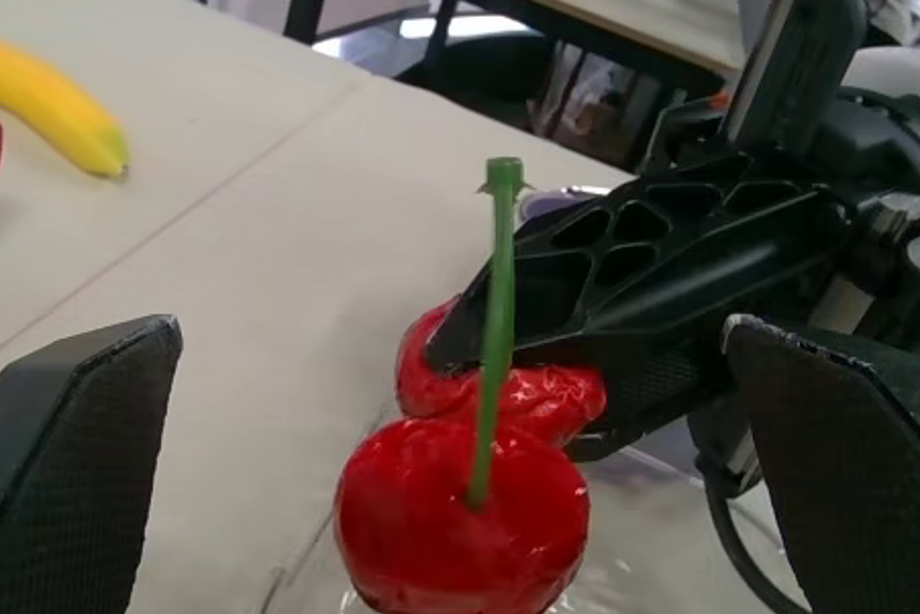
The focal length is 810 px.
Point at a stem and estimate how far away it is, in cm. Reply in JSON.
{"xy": [504, 184], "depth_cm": 10.1}
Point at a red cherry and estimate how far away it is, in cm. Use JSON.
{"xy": [431, 561], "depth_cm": 9.6}
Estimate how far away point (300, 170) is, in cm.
53.0
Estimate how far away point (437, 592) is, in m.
0.097
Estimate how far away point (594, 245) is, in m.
0.116
